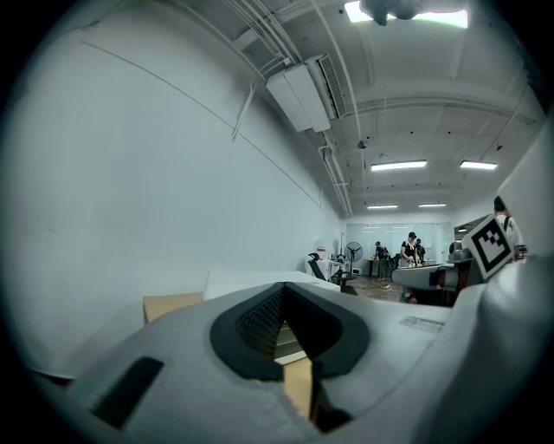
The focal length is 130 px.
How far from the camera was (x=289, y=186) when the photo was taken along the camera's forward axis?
189.7 cm

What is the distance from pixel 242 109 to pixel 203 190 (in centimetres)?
98.3

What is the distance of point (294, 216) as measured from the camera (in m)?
2.022

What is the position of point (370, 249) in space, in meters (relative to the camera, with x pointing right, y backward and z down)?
(3.871, -4.894, 1.255)

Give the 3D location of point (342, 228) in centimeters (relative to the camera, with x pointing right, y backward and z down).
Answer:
(278.4, -556.0, 38.2)

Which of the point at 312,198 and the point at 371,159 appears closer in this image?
the point at 312,198

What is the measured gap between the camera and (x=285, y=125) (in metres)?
1.831

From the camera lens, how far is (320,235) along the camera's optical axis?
312.1 centimetres

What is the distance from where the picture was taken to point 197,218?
821 millimetres

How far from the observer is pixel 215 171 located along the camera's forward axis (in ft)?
3.064

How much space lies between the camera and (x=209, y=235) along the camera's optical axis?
0.895 metres

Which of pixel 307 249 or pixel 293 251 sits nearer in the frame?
pixel 293 251

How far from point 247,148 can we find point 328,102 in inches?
48.16

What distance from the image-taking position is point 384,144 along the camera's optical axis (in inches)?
93.56

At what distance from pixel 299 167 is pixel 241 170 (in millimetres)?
1337

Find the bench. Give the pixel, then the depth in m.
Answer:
(169, 304), 0.490 m

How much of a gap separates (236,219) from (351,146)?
3.300m

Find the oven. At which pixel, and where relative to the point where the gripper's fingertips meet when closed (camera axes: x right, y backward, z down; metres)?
[247, 279], offset (-0.115, -0.284, 0.139)

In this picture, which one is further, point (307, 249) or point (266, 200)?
point (307, 249)
